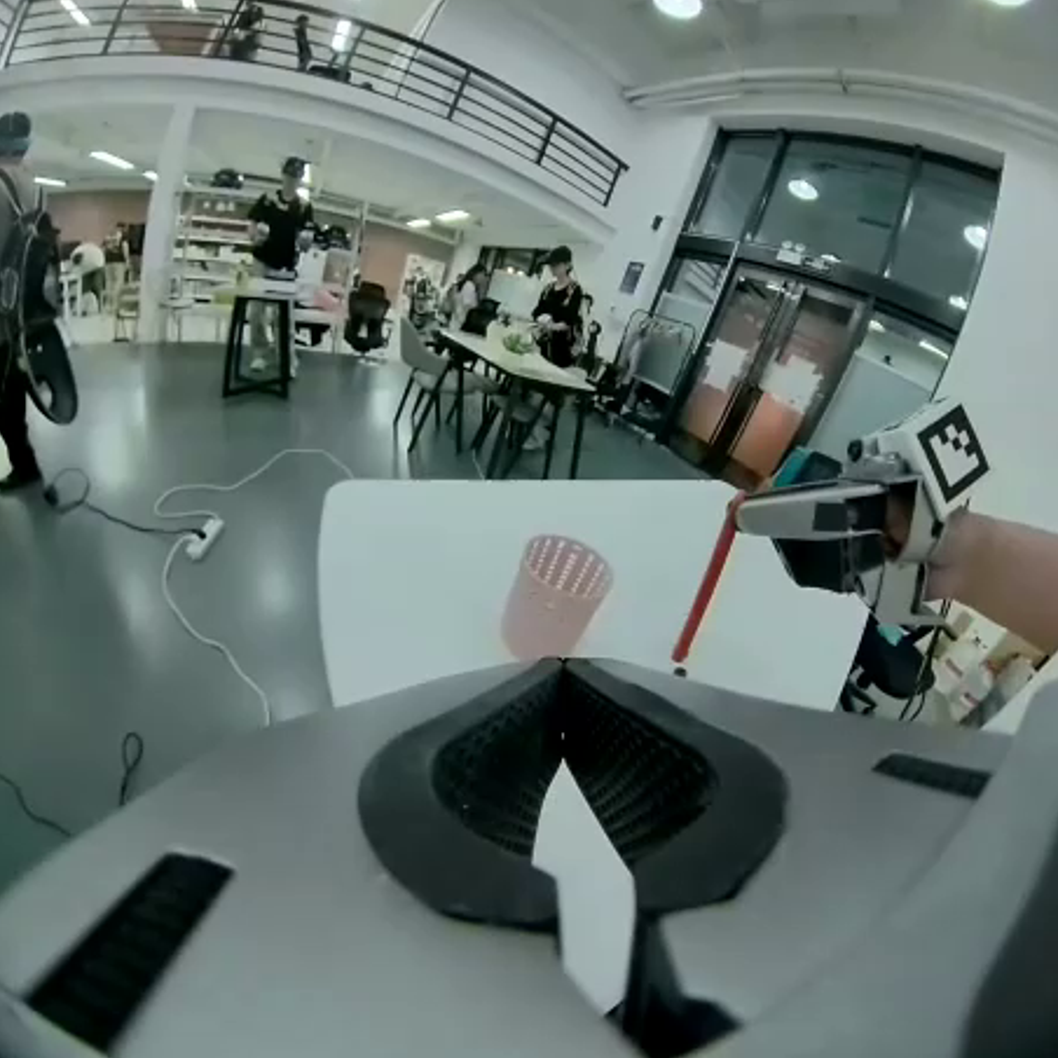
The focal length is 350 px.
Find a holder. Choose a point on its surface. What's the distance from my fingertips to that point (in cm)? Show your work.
Where the fingertips would meet: pixel (585, 648), depth ≈ 11.0 cm
Holder: pixel (558, 598), depth ≈ 29.5 cm
Ahead = object depth − fingertip depth = 29.5 − 11.0 = 18.5 cm
Right of the fingertips ≈ -1.0 cm
Down from the fingertips ≈ 4.3 cm
Distance = √(ahead² + right² + down²) = √(18.5² + (-1.0)² + 4.3²) = 19.0 cm
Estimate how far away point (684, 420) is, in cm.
428.4
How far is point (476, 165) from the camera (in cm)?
316.7
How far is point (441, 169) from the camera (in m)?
3.12
